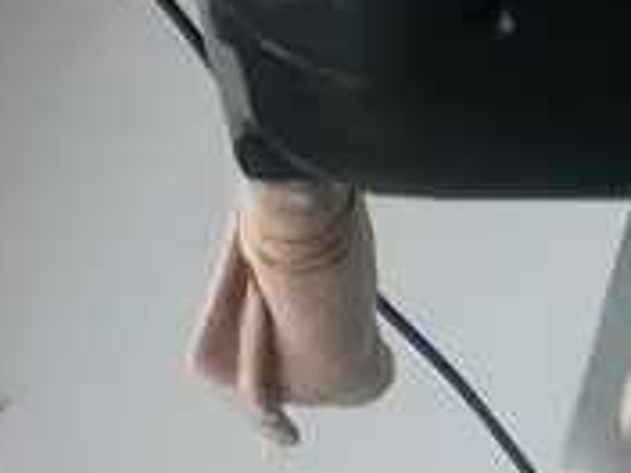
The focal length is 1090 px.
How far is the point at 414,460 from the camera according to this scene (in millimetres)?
1127

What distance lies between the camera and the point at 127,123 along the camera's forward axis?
149.1 cm

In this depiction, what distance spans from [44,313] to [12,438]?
15.8 centimetres

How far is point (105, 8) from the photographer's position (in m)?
1.629

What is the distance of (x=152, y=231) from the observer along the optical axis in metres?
1.383

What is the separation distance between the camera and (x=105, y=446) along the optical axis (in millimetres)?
1265

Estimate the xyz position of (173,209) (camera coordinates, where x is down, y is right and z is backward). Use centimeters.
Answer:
(-3.2, -17.3, -138.7)

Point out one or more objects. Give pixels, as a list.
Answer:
- thin black wire (460, 385)

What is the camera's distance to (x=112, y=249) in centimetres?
139.4

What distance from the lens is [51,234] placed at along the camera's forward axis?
1.444 metres

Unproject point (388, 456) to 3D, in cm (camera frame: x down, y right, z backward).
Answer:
(23.3, 7.6, -113.9)

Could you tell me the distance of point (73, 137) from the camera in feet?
4.970

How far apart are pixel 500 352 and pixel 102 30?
2.531 feet
